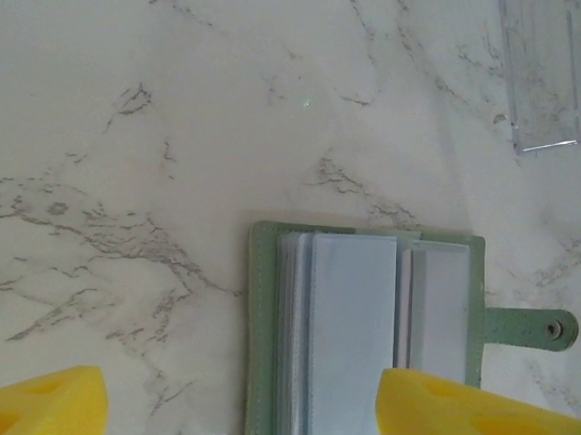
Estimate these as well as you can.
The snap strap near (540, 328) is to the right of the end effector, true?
yes
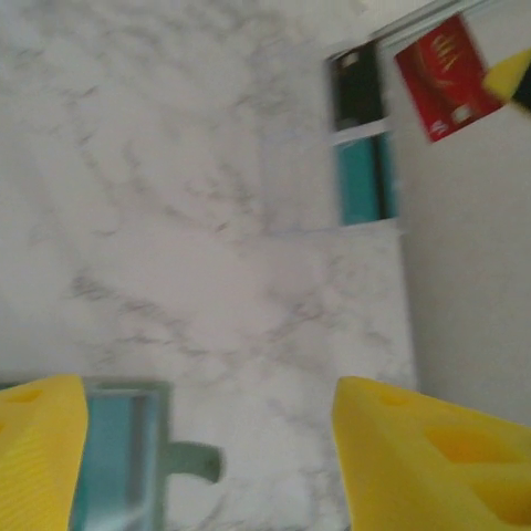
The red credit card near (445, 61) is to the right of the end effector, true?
yes
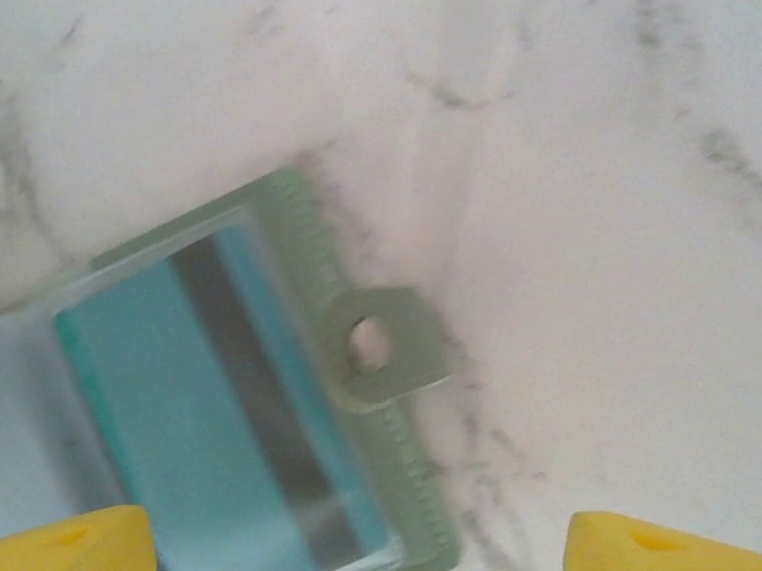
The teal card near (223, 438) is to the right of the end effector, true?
no
